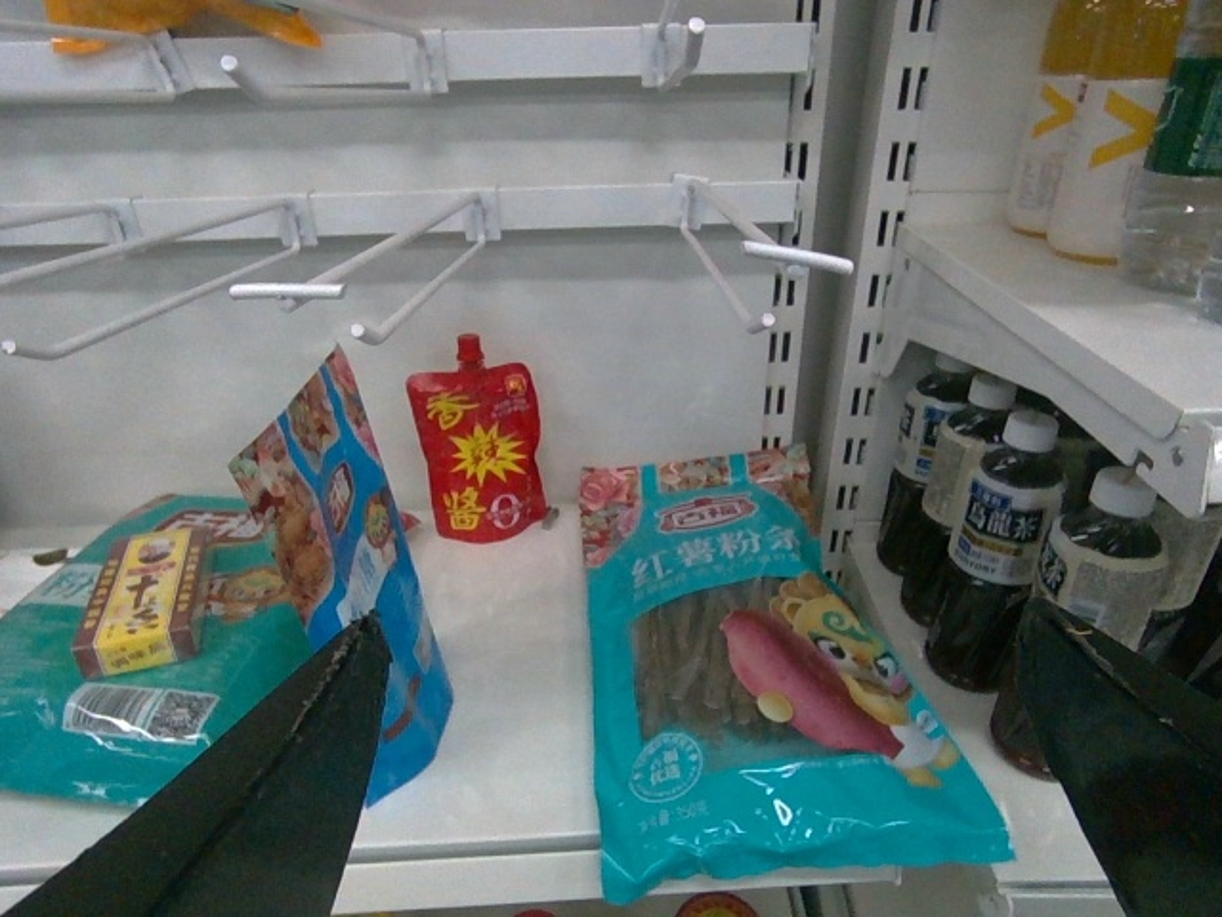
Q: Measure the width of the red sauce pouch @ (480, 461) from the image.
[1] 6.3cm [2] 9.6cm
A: 2
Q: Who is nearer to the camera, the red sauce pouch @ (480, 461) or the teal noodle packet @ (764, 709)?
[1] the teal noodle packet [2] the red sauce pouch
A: 1
